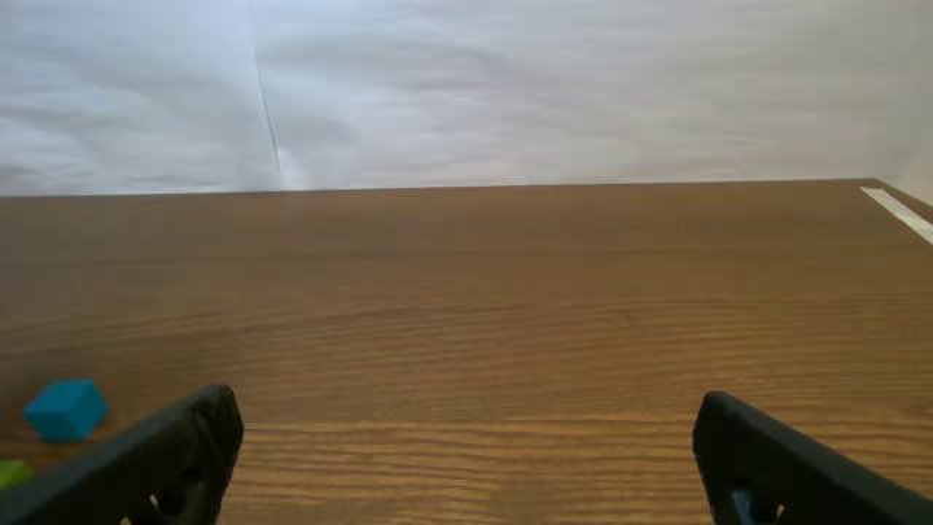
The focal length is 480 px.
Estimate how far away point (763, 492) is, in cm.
7.7
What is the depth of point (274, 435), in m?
0.305
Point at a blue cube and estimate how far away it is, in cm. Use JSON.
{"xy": [66, 411], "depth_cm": 29.1}
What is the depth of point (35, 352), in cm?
37.4
